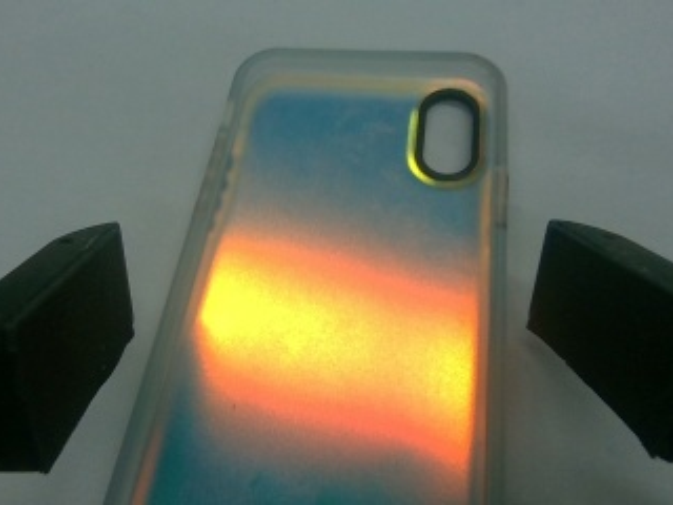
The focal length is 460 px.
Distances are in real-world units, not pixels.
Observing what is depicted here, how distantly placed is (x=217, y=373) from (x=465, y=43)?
11.8 cm

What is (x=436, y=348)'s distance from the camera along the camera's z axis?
0.332 ft

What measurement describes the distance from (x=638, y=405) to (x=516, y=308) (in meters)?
0.035

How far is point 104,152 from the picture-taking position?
129mm

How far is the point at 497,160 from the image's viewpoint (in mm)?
122

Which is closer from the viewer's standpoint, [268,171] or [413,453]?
[413,453]

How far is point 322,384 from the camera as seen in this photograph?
0.099 m

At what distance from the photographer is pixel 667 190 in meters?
0.116

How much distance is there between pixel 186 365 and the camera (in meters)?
0.101

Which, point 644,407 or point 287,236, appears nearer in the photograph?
point 644,407

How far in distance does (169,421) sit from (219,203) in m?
0.055

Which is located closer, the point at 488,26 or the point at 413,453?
the point at 413,453

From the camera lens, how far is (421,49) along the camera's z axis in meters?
0.140

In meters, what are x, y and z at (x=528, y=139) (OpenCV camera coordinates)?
(0.050, -0.030, 0.124)

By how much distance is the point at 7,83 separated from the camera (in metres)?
0.144

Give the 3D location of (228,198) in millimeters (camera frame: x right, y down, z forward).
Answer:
(-29, -14, 120)

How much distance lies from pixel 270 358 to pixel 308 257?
0.026m
